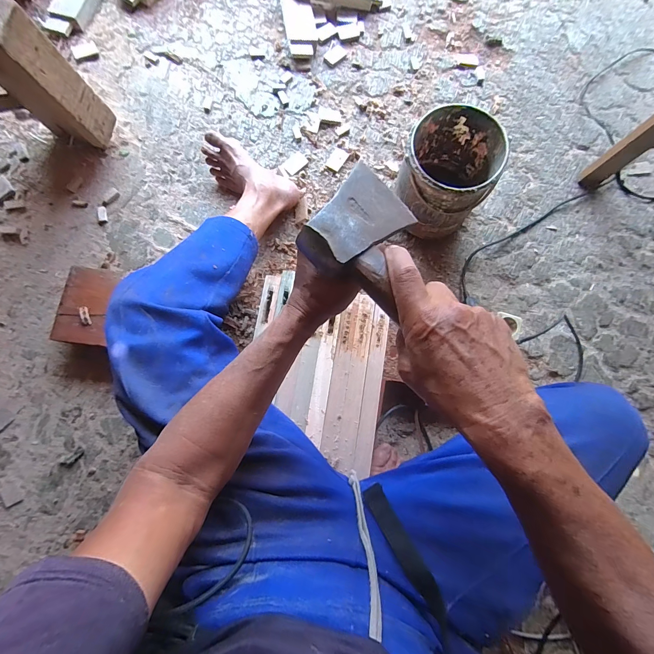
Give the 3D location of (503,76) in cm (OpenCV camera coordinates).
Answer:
(45.3, -64.2, 81.8)

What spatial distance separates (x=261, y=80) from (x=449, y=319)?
2.859 ft

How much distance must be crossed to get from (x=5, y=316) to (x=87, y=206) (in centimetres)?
28.6

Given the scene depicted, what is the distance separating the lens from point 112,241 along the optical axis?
711 mm

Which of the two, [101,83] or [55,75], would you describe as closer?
[55,75]

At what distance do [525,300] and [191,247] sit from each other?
2.280 feet

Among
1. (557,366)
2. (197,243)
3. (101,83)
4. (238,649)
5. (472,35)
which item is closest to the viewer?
(238,649)

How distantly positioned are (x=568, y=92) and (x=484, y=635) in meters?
1.124

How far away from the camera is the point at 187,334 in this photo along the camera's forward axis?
0.423 m

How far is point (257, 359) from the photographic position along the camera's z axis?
12.97 inches

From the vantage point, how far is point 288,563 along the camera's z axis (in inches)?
12.80

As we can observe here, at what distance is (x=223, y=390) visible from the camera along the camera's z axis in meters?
0.323

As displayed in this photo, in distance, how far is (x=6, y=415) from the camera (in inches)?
24.71

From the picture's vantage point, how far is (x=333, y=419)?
0.530 m

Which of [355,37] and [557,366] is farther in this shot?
[355,37]

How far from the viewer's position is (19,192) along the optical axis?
695 millimetres

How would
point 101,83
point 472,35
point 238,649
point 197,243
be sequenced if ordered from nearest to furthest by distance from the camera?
1. point 238,649
2. point 197,243
3. point 101,83
4. point 472,35

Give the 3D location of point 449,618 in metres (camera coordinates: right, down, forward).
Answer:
(0.129, 0.307, 0.336)

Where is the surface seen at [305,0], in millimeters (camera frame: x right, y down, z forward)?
(-55, -826, 809)

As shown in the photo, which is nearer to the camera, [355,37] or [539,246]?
[539,246]

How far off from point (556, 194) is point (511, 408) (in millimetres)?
770

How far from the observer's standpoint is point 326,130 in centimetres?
78.3

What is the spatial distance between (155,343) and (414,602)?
41.3 centimetres
